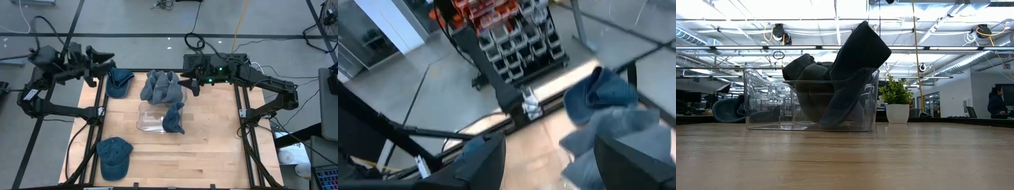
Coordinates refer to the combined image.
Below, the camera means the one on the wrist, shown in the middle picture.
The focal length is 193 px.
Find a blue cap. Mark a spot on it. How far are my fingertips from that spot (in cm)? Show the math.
Where the fingertips would meet: at (548, 141), depth ≈ 10.9 cm
Blue cap: at (600, 92), depth ≈ 62.2 cm
Forward = object depth − fingertip depth = 62.2 − 10.9 = 51.3 cm
Right of the fingertips ≈ 21.8 cm
Down from the fingertips ≈ -7.0 cm
Distance = √(forward² + right² + down²) = √(51.3² + 21.8² + (-7.0)²) = 56.2 cm
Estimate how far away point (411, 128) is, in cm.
60.2
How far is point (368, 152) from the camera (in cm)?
230.3
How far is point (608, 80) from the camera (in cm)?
64.1
